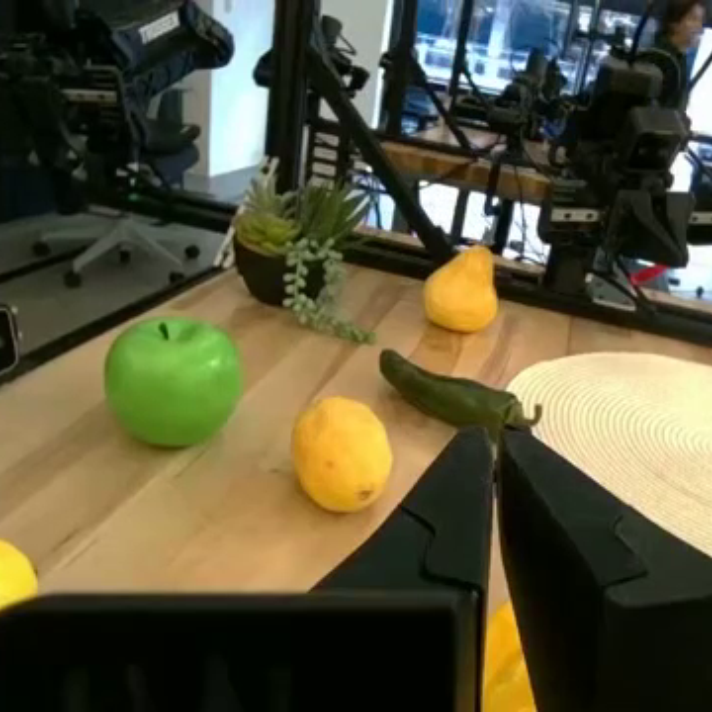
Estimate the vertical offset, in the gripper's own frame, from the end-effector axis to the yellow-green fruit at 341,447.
0.116 m down
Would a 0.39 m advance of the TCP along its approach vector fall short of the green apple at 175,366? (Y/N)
N
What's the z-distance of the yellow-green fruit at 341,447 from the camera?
About 0.354 m
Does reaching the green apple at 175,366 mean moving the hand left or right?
Left
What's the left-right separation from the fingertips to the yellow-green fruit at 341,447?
0.069 m to the left
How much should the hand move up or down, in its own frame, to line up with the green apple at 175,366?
0.080 m down
